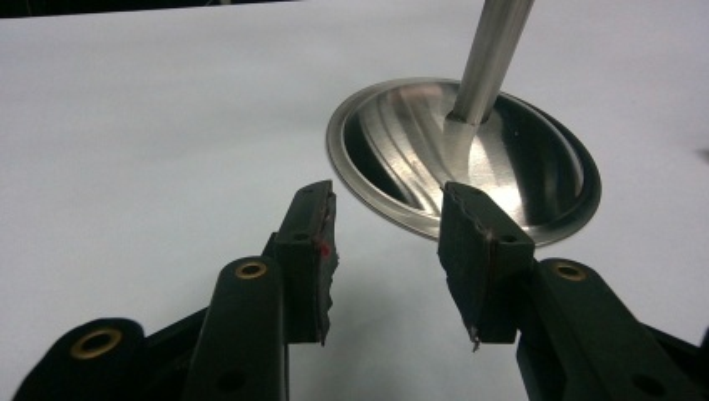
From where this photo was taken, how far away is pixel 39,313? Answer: 121 mm
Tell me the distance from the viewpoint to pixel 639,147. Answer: 218 mm
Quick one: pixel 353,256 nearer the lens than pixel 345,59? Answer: Yep
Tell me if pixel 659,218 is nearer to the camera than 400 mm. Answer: Yep
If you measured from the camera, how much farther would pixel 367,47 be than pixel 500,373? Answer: 171 mm
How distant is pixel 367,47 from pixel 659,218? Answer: 223 mm
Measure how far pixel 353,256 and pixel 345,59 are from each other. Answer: 179 mm
